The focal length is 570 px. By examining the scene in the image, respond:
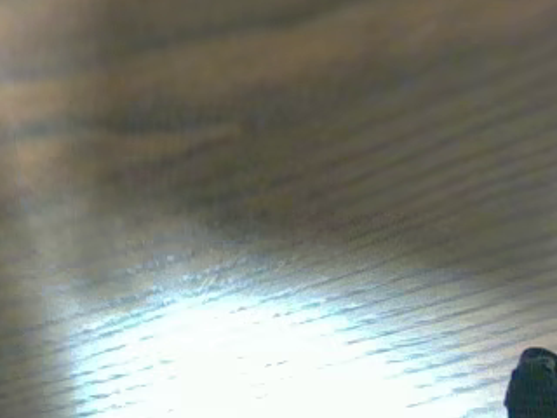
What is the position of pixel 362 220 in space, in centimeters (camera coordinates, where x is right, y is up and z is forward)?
(2.0, -0.3, 13.8)

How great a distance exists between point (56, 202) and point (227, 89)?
52 mm

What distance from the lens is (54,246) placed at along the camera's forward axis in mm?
141

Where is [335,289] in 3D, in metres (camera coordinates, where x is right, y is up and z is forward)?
(0.013, -0.020, 0.140)

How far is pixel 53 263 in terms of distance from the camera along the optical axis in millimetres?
141

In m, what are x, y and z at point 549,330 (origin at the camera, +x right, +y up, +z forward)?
(0.063, -0.028, 0.139)

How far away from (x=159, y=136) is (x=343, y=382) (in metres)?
0.075

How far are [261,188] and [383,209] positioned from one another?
30 millimetres

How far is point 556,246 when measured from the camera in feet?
0.451

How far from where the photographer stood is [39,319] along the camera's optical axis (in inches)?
5.60

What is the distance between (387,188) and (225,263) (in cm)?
4.3

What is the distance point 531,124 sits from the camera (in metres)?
0.135

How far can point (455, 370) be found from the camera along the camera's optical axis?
0.461 feet

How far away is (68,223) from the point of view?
14.0cm

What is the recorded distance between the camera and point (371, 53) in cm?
13.5

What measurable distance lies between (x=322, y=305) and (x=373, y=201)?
0.028m

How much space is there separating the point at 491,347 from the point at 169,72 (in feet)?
0.334

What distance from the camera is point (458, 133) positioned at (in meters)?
0.136
